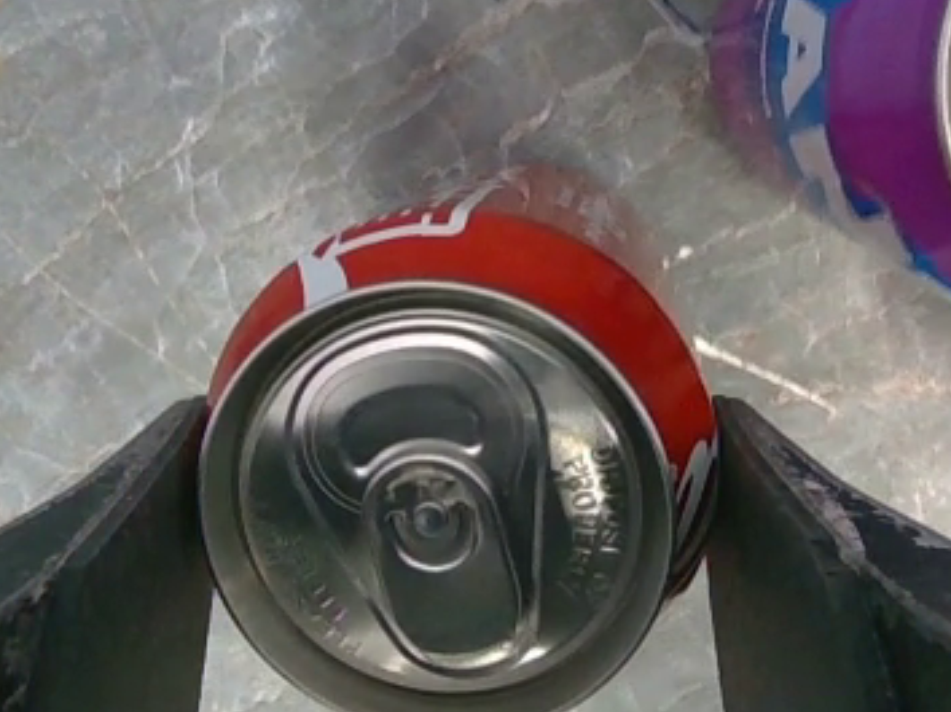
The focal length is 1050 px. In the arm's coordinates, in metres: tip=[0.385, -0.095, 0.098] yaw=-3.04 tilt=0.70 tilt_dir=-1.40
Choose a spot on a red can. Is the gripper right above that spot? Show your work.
Red can: at (460, 441)
Spot straight below the gripper: (464, 420)
Gap right in the picture ≈ 0.002 m
Gap up in the picture ≈ 0.008 m
Picture right, in the arm's axes = (cos(yaw), sin(yaw)) = (cos(-3.04), sin(-3.04)) = (-0.995, -0.101)
Picture up, in the arm's axes = (-sin(yaw), cos(yaw)) = (0.101, -0.995)
Move = gap right · picture right + gap up · picture up = 0.002 · (-0.995, -0.101) + 0.008 · (0.101, -0.995) = (-0.001, -0.008) m
New position = tip + move = (0.385, -0.095) + (-0.001, -0.008) = (0.384, -0.103) m
Length of the move = √((-0.001)² + (-0.008)²) = 0.008 m
Lined up (within 0.02 m)? 0.008 < 0.02, so yes
